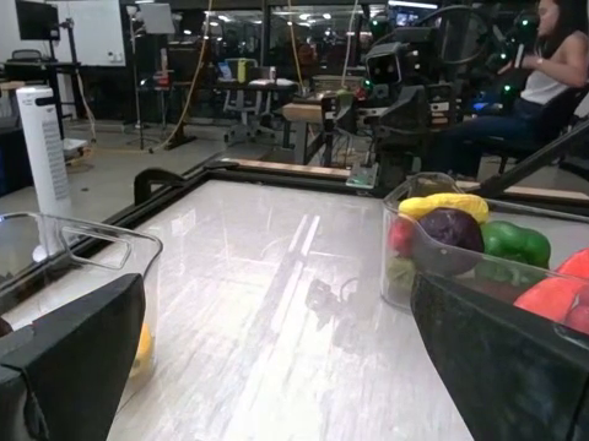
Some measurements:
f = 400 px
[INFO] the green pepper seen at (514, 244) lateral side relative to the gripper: Right
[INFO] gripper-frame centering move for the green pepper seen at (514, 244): Right 261 mm, down 97 mm
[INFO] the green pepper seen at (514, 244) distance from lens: 393 mm
